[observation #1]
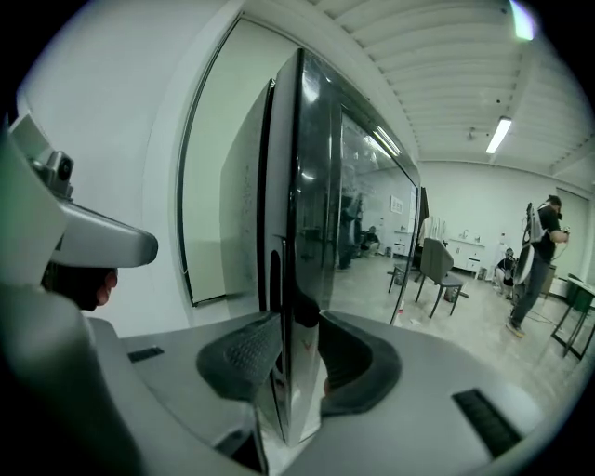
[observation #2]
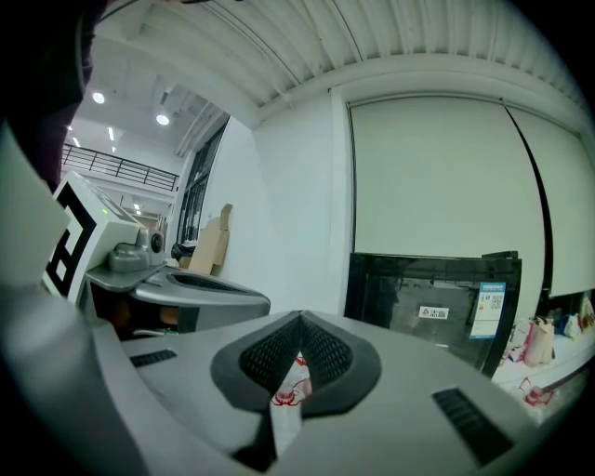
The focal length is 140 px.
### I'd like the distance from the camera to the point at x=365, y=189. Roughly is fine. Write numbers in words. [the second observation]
Ninety-five centimetres

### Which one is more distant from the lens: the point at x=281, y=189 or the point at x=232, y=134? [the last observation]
The point at x=232, y=134

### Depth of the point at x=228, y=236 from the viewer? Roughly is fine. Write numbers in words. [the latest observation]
One hundred fifty-five centimetres

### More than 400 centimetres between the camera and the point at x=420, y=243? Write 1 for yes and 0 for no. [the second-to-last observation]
0

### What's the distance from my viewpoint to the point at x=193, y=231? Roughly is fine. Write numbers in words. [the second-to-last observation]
Fifty-nine centimetres

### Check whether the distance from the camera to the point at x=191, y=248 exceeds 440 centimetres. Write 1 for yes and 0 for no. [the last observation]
0

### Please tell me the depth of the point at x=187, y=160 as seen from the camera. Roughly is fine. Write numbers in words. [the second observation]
Three hundred seventy-seven centimetres

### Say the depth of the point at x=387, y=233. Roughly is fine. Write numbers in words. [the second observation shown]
Eighty-four centimetres

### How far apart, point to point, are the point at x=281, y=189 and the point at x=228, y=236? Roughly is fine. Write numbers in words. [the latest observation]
Eighty-seven centimetres

